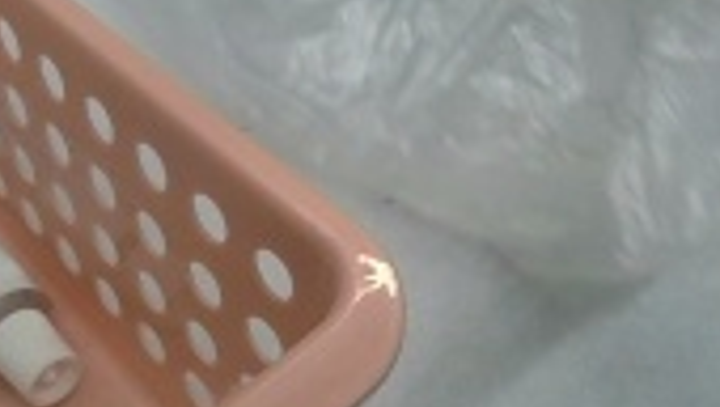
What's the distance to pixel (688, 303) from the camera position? 23.7 centimeters
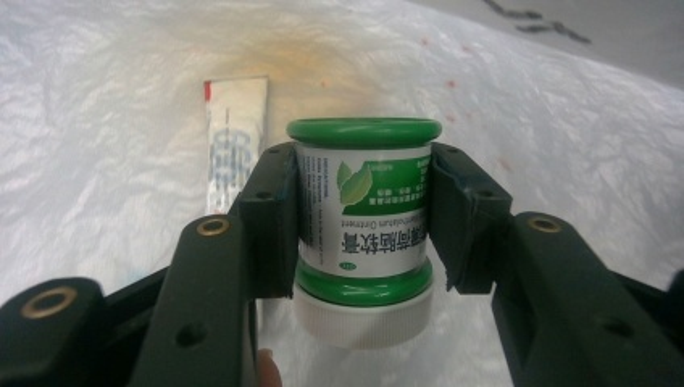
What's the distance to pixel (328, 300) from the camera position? 8.0 centimeters
